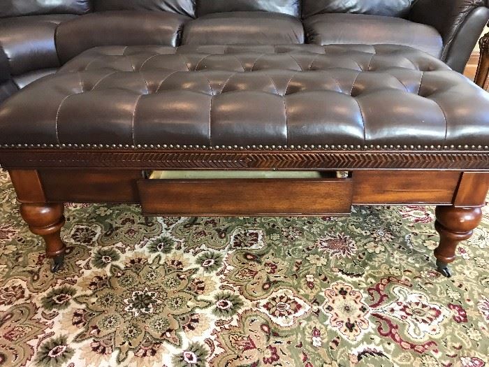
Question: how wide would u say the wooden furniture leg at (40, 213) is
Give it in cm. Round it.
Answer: Maybe 11 cm.

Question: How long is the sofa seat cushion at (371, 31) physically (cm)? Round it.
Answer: Maybe 52 cm.

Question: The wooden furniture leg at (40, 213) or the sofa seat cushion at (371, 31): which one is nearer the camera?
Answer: Pretty sure it's the wooden furniture leg.

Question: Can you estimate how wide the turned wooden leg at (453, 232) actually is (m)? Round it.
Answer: I'd estimate 0.10 m.

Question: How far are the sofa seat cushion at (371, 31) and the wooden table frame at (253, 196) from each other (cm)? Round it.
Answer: Roughly 105 cm.

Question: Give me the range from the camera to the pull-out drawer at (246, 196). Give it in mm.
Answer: Looks like 1476 mm.

